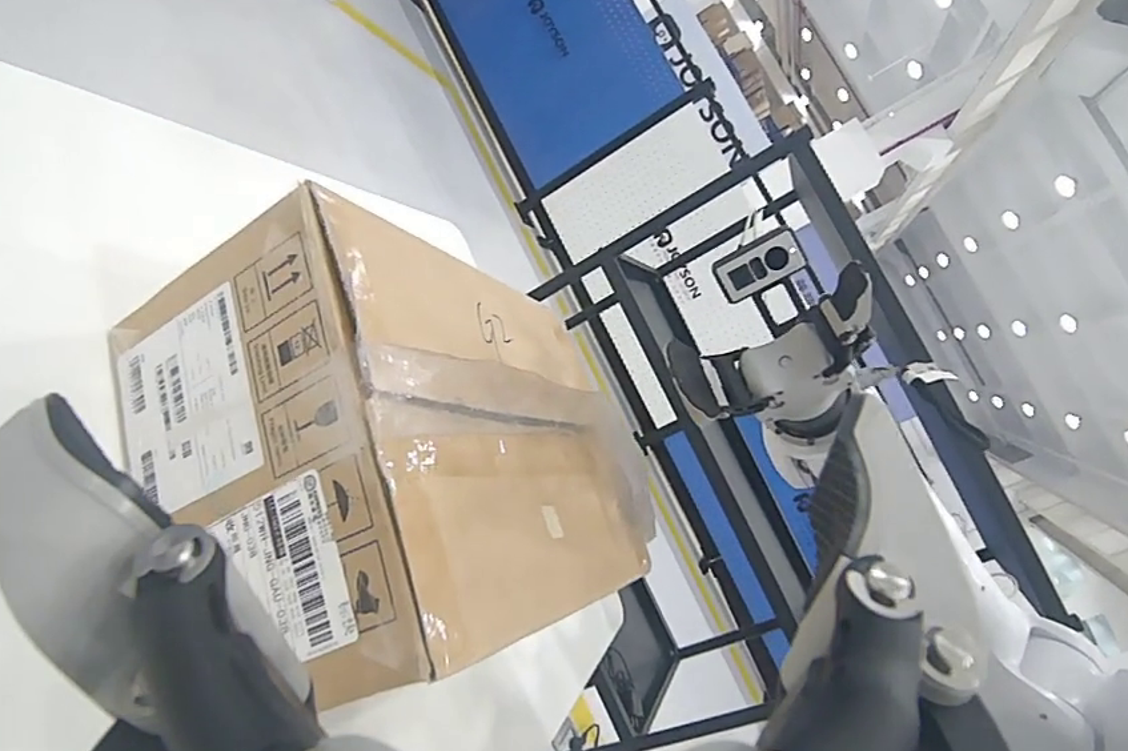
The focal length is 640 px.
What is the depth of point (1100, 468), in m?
5.166
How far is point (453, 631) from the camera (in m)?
0.261
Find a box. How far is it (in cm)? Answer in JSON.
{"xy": [396, 440], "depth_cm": 27.8}
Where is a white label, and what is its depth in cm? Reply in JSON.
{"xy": [195, 440], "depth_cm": 31.3}
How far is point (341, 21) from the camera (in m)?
2.579
